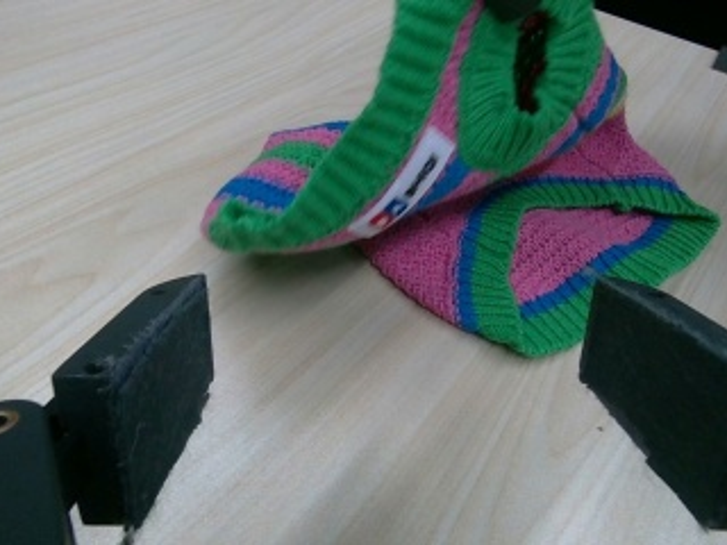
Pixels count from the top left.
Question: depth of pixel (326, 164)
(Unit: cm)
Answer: Its depth is about 14.6 centimeters.

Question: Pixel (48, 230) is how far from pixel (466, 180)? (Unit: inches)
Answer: They're about 6.7 inches apart.

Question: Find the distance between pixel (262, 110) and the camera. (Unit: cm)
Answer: 27.4 centimeters.

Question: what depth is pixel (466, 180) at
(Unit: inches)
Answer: Maybe 7.1 inches.

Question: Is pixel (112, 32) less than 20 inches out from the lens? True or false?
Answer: true

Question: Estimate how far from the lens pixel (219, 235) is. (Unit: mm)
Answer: The camera is 172 millimeters from pixel (219, 235).

